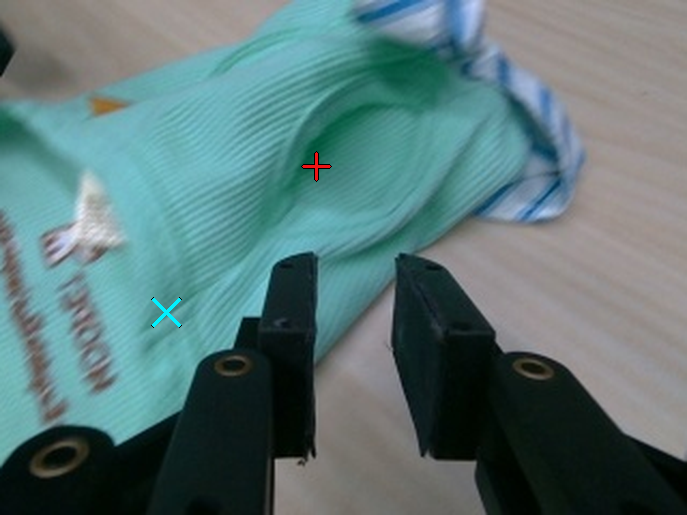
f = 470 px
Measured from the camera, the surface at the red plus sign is 0.17 m away.
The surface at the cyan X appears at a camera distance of 0.14 m.
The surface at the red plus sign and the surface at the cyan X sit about 0.07 m from each other.
